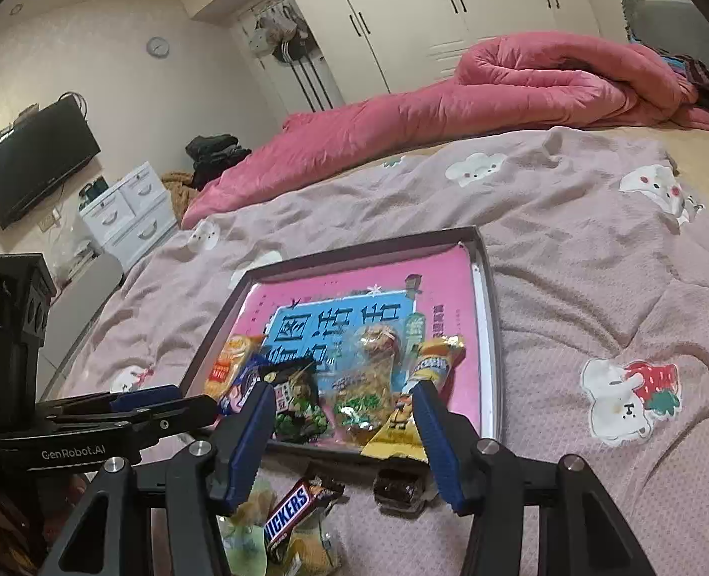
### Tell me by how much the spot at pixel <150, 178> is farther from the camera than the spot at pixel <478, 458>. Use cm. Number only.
132.1

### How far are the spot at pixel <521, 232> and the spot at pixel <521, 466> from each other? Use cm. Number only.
28.1

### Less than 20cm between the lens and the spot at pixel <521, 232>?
Nope.

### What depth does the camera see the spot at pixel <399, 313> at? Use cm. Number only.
29.1

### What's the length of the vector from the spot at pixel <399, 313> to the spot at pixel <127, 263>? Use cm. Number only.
152.9

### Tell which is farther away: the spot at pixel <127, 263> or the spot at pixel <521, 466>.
spot at pixel <127, 263>

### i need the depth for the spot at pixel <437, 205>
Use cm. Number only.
38.0

